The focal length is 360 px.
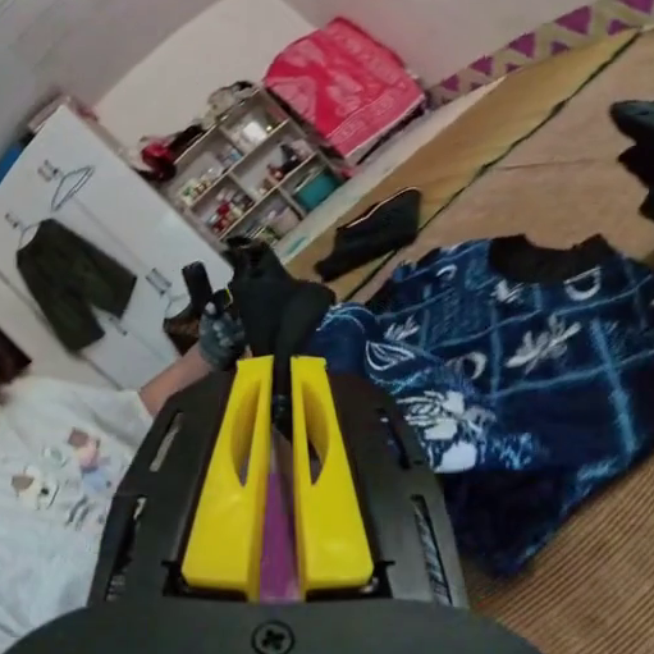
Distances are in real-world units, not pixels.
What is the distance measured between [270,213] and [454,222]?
2520 millimetres

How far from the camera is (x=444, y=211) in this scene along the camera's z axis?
838mm

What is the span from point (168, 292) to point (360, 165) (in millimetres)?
1837

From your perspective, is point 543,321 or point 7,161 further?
point 7,161

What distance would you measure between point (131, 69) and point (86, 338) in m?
2.431

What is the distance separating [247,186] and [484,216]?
8.609ft

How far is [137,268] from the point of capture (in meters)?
2.458

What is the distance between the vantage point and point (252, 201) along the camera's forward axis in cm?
295.7

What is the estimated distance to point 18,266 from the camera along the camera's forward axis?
2.192 m

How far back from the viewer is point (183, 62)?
2.554 metres

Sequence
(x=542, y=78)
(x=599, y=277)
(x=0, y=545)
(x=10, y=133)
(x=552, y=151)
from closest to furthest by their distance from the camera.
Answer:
1. (x=0, y=545)
2. (x=599, y=277)
3. (x=552, y=151)
4. (x=542, y=78)
5. (x=10, y=133)

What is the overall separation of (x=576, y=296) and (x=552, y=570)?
292 mm

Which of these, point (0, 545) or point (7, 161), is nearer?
point (0, 545)

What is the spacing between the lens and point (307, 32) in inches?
108.34

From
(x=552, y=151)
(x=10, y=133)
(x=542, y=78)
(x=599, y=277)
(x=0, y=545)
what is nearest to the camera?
(x=0, y=545)

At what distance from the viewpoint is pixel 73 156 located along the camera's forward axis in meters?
2.071

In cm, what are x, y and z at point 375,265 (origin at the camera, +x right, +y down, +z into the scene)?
(11.9, -14.9, 87.3)

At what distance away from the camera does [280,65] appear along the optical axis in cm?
249.3

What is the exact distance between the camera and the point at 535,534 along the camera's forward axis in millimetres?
219

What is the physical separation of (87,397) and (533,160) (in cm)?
101.9

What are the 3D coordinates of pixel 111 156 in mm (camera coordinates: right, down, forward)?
(-1486, -1254, 2145)

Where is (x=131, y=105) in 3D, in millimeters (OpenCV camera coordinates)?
(-1648, -2002, 2576)

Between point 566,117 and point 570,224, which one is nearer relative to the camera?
point 570,224
